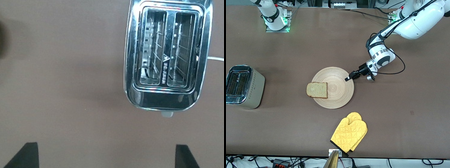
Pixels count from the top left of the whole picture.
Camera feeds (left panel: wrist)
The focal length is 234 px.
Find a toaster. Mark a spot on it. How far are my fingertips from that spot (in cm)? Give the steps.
Where the fingertips would meet: pixel (109, 149), depth ≈ 16.4 cm
Toaster: pixel (168, 60), depth ≈ 44.2 cm
Ahead = object depth − fingertip depth = 44.2 − 16.4 = 27.8 cm
Right of the fingertips ≈ 9.4 cm
Down from the fingertips ≈ -6.8 cm
Total distance = √(ahead² + right² + down²) = √(27.8² + 9.4² + (-6.8)²) = 30.1 cm
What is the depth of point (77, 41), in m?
0.618
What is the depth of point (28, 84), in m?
0.641
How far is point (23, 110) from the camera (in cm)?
65.6
